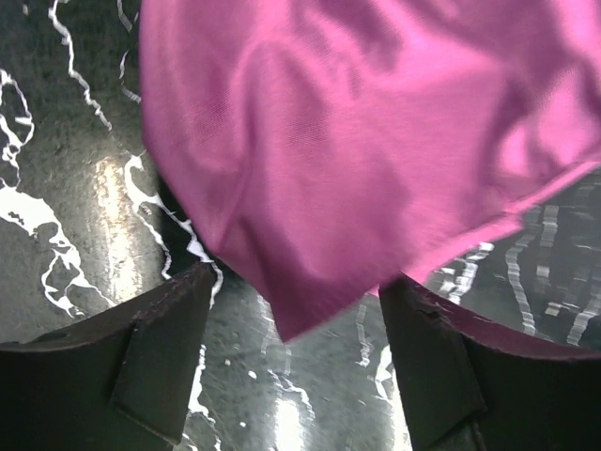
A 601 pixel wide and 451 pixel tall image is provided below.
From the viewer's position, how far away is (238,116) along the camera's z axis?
148mm

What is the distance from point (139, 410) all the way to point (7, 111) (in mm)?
128

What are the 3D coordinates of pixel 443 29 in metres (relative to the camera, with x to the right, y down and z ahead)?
(0.064, -0.091, 0.165)

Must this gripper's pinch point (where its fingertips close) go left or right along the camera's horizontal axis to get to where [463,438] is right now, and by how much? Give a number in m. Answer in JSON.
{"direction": "right", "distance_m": 0.036}

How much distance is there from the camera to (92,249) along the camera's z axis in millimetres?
157

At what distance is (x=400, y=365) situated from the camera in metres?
0.121

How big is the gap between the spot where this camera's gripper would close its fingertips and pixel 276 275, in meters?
0.012

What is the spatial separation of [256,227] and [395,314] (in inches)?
2.55

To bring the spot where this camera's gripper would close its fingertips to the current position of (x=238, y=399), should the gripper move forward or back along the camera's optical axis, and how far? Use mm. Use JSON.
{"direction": "forward", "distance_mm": 40}

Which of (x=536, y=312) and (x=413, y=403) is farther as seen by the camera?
(x=536, y=312)

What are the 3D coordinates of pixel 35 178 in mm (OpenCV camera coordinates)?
(-107, -21, 146)

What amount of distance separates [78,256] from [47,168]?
0.126ft

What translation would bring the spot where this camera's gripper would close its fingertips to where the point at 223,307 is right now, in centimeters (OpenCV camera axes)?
(-3.6, 1.9, 2.8)

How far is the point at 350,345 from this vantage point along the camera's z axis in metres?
0.199

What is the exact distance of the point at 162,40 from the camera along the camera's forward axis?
137mm

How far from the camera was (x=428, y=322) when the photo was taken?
0.313 feet

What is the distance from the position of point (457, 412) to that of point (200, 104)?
133 millimetres

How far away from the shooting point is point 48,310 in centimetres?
15.8

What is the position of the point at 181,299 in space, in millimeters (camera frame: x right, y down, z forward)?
(-36, 21, 110)

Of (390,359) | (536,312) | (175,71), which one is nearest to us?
(175,71)

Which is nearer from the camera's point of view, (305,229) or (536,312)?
(305,229)

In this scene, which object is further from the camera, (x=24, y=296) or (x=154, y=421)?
(x=24, y=296)

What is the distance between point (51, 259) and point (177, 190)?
0.062 metres

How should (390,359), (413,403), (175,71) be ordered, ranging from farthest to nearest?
(390,359) > (175,71) > (413,403)

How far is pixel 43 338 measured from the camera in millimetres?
75

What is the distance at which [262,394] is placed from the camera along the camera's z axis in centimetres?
19.2
